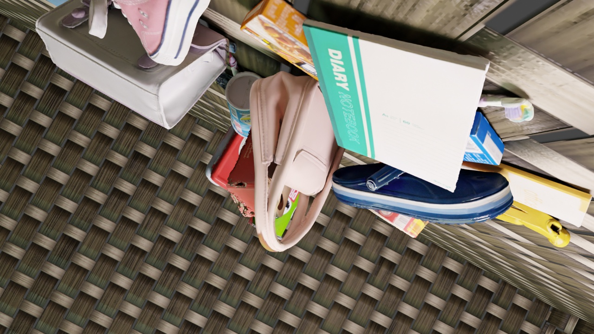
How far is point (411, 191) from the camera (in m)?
0.52
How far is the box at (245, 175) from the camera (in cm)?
67.2
